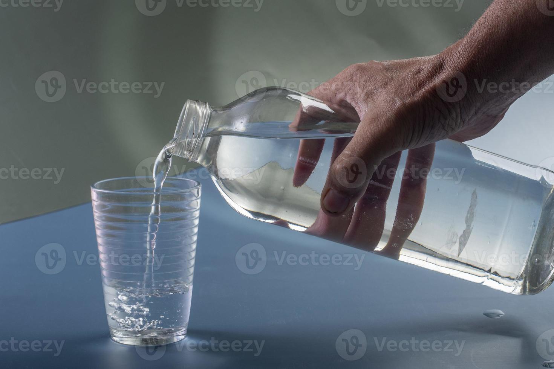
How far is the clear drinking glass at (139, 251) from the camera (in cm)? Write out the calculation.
Opposite edges: (145, 176), (145, 346)
Actual span ≈ 11.4 cm
Apparent span = 346 - 176 = 170 px
Focal length ≈ 1540 px
Depth = focal length * actual span / apparent span = 1540 * 11.4 / 170 = 103.3 cm
